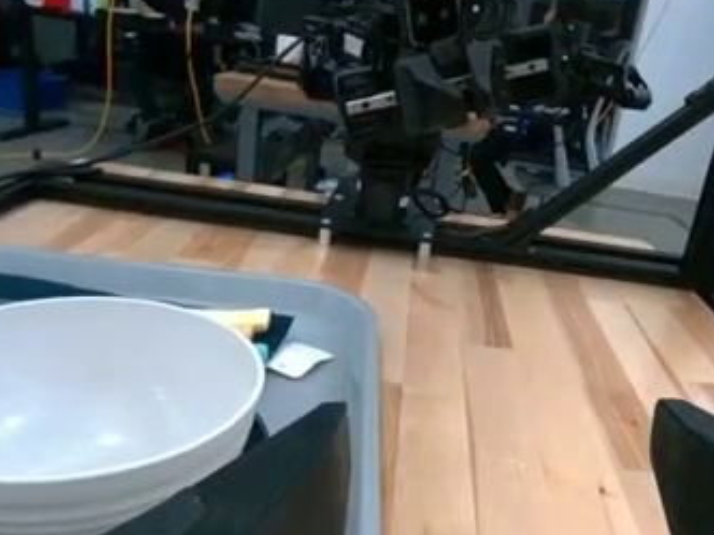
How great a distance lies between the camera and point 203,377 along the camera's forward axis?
0.337m

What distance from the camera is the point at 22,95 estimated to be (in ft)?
13.978

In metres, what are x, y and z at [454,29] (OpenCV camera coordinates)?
(0.079, -0.190, 0.561)

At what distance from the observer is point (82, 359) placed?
1.146 feet

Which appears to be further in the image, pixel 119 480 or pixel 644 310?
pixel 644 310

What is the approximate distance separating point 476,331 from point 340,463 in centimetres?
48.6

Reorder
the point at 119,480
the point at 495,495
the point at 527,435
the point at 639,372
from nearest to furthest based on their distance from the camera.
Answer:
the point at 119,480
the point at 495,495
the point at 527,435
the point at 639,372

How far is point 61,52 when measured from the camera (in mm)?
4210

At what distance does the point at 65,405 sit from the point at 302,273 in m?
0.325

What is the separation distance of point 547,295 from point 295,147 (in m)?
2.351

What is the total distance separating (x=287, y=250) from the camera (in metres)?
0.703

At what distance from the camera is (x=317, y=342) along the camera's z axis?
1.682 feet

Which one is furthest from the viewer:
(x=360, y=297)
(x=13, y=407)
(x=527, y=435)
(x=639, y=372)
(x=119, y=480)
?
(x=360, y=297)

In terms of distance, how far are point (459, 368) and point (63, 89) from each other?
14.642 ft

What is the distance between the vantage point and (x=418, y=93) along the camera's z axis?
554mm

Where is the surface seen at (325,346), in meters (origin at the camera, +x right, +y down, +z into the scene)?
(-0.021, 0.058, 0.510)

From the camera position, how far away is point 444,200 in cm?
77.6

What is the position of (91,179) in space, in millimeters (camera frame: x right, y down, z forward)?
(-284, -94, 802)

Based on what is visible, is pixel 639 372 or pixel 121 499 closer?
pixel 121 499

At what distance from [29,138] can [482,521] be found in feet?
13.848

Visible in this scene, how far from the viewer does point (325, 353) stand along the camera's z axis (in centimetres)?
49.7

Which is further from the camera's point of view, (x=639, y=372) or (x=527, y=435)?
(x=639, y=372)

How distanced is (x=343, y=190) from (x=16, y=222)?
0.336 metres
